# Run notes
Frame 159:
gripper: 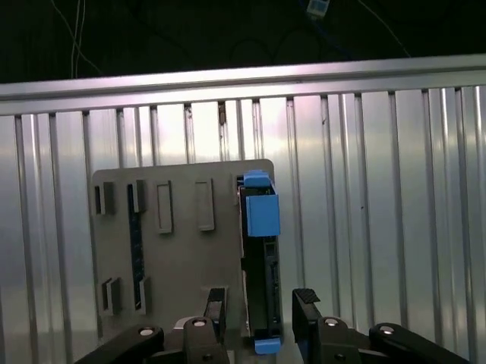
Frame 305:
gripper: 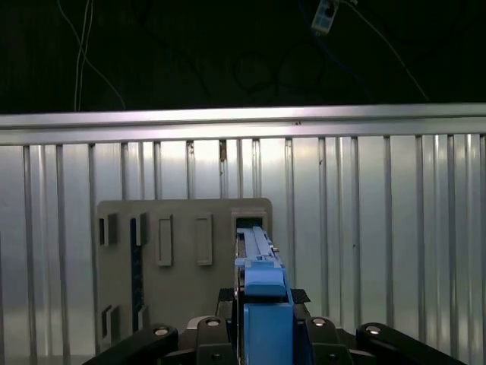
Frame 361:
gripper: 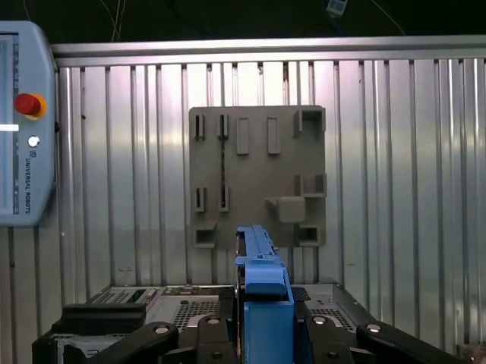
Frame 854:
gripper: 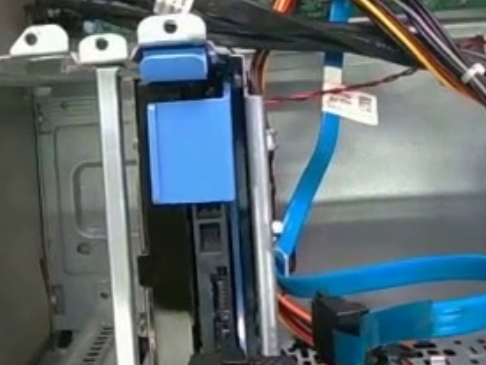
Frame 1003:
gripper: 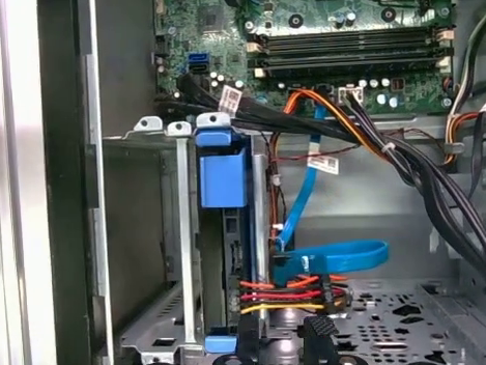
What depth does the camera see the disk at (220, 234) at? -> approx. 21.6 centimetres
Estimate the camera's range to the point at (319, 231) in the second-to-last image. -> approx. 34.4 centimetres
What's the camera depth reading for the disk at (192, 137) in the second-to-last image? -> approx. 17.8 centimetres
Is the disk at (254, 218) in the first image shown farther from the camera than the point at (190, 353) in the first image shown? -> yep
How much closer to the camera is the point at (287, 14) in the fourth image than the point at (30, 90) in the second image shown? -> 95.3 centimetres
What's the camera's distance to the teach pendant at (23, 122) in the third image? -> approx. 42.9 centimetres
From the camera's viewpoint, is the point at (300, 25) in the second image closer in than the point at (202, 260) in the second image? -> nope
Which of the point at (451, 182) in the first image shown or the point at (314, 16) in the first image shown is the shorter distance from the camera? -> the point at (451, 182) in the first image shown
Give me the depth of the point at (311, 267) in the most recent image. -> approx. 22.2 centimetres
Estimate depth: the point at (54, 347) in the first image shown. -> approx. 35.3 centimetres
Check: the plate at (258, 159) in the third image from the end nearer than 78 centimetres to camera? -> yep
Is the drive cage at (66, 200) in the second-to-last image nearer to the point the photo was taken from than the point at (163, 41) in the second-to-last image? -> nope
